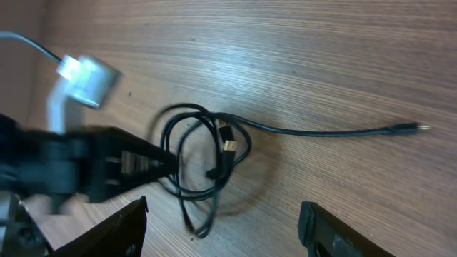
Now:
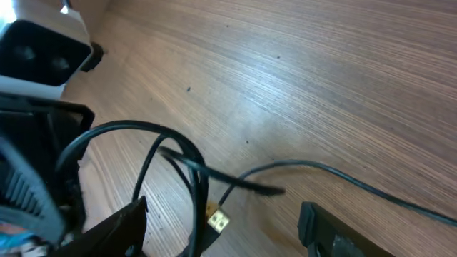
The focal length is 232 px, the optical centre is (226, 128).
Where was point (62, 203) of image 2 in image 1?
moved
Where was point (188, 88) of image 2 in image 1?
[129, 93]
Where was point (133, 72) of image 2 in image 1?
hidden
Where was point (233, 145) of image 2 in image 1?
[178, 132]
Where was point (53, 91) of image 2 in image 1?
moved
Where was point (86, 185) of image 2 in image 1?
[69, 214]
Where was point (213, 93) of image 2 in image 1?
[150, 90]
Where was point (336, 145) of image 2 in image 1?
[257, 102]
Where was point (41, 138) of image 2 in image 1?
moved
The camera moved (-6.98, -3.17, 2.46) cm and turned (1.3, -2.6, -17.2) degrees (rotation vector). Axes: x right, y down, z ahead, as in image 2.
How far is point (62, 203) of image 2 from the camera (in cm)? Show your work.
Same point in image 1: it moved, so can't triangulate
Depth ≈ 12.6 cm
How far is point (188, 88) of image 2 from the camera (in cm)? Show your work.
Same point in image 1: (129, 93)
Lens distortion: small
With the camera's turn undone = (129, 93) rotated by (-1.3, 2.6, 17.2) degrees = (155, 74)
Shift in x = 155 − 188 = -33 px
Pixels from centre = 155 − 226 = -71 px
Depth = (focal length × move right − pixels from centre × move ahead) ÷ shift = (232 × (-6.98) − (-71) × 2.46) ÷ (-33) = (-1619.36 − (-174.66)) ÷ (-33) = -1444.7 ÷ (-33) = 43.8 cm
